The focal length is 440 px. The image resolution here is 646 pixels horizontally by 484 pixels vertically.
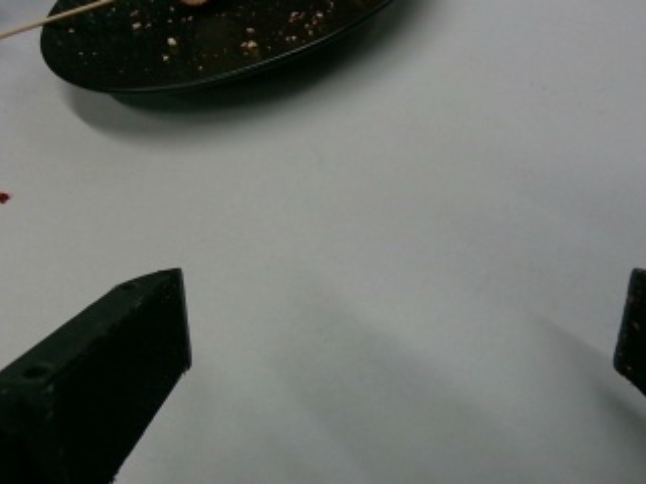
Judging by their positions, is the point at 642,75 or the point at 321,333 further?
the point at 642,75

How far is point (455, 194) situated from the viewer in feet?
0.46

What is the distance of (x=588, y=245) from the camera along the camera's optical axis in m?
0.12

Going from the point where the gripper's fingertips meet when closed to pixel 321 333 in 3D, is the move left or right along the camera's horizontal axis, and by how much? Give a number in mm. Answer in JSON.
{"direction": "left", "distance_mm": 19}

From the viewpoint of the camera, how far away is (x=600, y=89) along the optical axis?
151 millimetres

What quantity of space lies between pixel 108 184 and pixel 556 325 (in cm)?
17.3

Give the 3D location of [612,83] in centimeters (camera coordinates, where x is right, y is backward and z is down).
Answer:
(10.6, -15.1, -5.8)

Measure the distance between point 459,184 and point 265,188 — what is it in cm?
6.9

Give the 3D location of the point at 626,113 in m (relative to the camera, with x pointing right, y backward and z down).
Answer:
(0.104, -0.142, -0.044)

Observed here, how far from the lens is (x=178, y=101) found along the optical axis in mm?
211

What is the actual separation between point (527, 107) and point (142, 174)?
15.3cm

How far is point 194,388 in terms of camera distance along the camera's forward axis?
124 mm

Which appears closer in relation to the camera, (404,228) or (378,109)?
(404,228)

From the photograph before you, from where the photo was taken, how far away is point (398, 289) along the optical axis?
12.5 cm

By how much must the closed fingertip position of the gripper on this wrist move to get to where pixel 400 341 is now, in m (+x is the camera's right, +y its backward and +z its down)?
(0.002, -0.005, 0.020)

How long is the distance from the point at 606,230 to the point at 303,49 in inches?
4.88

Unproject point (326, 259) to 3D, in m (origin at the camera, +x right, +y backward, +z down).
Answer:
(0.001, -0.138, 0.005)

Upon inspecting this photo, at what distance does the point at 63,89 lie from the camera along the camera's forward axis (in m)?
0.24

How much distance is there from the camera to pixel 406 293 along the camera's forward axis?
0.12m

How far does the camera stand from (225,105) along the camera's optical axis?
0.657 feet

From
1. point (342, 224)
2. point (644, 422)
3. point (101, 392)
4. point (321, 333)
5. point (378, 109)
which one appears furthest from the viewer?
point (378, 109)

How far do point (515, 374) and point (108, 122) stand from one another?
20.6cm

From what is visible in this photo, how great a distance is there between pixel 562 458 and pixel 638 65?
0.14 meters

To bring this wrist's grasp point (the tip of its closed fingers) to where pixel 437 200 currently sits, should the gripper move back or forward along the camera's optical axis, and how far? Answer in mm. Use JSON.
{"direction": "forward", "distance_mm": 29}

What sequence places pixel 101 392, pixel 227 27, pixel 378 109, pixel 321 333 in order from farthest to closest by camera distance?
pixel 227 27
pixel 378 109
pixel 321 333
pixel 101 392

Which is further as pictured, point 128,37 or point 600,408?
point 128,37

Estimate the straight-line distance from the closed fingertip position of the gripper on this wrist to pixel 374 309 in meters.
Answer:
0.02
